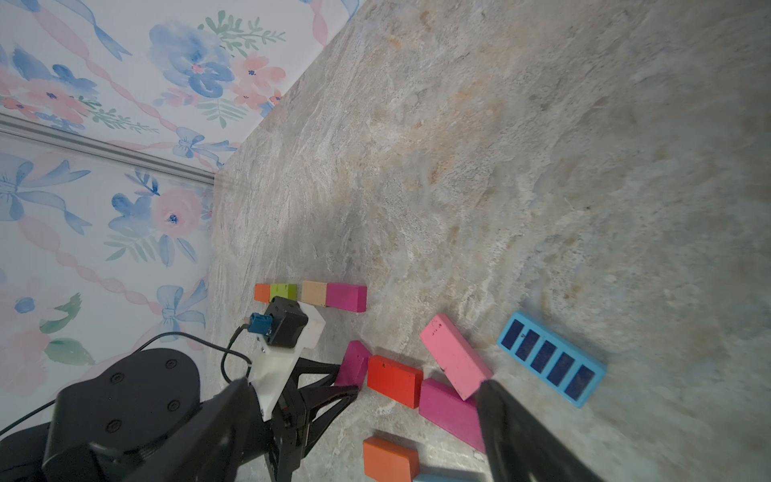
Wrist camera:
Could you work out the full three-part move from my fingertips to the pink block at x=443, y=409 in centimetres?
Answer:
6.3cm to the right, 13.8cm down, 8.6cm forward
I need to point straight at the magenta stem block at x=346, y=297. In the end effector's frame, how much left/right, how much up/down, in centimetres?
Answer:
3.0cm to the left, 11.8cm down
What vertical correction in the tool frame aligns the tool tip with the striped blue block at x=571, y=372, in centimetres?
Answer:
6.3cm down
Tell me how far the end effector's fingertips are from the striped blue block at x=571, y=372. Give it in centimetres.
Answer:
around 15.8cm
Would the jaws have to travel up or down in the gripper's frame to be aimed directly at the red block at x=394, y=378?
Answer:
down
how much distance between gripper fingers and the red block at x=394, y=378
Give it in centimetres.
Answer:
around 19.3cm
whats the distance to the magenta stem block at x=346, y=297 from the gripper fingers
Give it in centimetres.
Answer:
around 24.0cm
